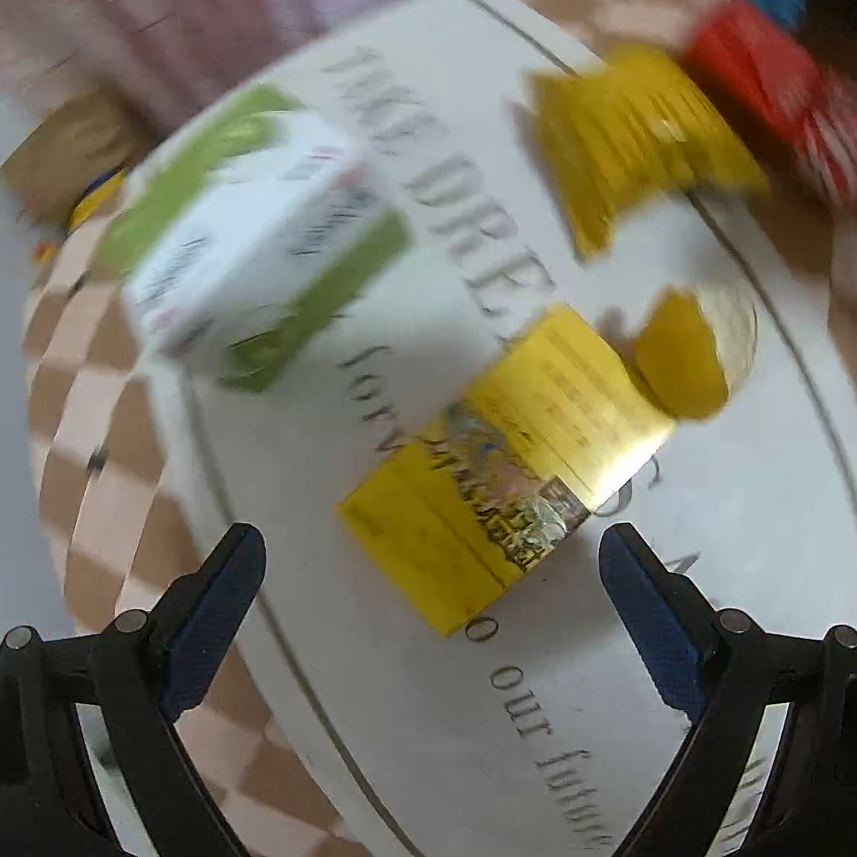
width across the yellow wrapper at <555, 427> - 4.7 centimeters
camera range to the yellow wrapper at <555, 427> - 11.7 centimeters
